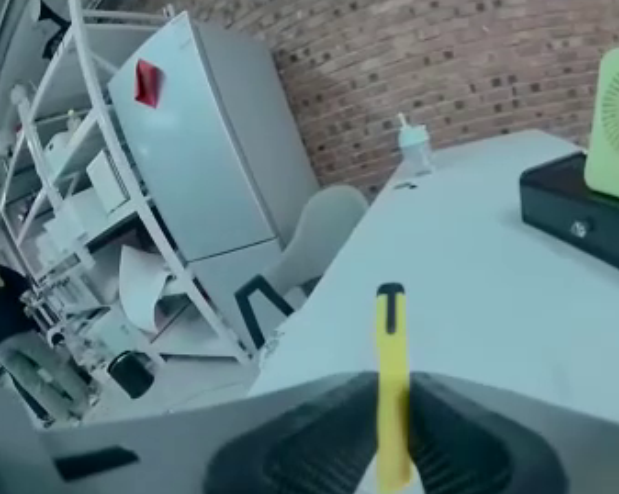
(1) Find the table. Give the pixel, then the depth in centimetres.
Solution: (542, 294), 21.4 centimetres
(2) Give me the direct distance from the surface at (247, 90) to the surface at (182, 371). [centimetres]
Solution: 173.1
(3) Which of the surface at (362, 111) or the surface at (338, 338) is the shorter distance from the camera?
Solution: surface at (338, 338)
